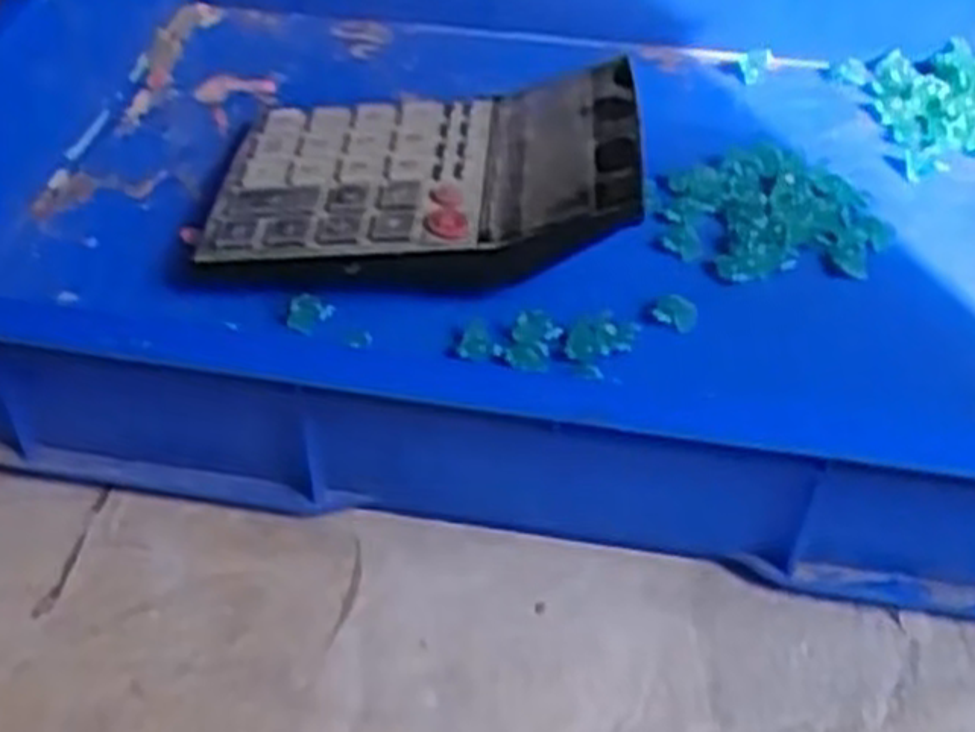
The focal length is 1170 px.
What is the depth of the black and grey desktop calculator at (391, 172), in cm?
57.8
